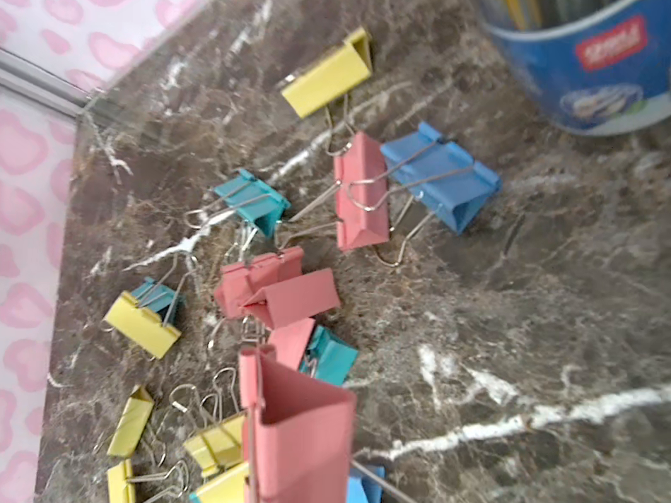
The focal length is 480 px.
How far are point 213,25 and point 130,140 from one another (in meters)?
0.137

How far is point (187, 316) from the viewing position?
34.4 cm

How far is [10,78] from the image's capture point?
20.16 inches

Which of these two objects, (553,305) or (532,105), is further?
(532,105)

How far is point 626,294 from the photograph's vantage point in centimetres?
19.1

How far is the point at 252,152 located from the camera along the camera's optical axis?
1.107ft

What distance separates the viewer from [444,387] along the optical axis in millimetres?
219

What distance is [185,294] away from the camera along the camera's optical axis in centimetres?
35.0

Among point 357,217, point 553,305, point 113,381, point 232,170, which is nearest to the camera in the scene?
point 553,305

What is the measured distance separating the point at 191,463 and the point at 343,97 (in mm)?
244

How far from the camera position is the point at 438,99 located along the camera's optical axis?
25.8cm

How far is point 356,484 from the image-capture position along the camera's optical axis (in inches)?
8.31

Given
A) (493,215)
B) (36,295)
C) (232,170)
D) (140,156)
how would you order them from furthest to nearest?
(36,295), (140,156), (232,170), (493,215)

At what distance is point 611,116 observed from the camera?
0.193m

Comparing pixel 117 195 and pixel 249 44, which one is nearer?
pixel 249 44

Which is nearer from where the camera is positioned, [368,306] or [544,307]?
[544,307]

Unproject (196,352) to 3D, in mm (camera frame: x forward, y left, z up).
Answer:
(328, 102, -69)

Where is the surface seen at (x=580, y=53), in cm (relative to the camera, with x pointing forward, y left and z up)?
(16.1, -6.8, 5.2)

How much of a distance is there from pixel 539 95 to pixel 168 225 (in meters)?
0.287

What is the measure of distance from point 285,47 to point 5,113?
40.8 cm

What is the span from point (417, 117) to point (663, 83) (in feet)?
0.346

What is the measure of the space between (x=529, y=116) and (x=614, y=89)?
5.1cm

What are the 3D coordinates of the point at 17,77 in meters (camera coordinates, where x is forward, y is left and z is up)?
(0.518, 0.371, 0.190)
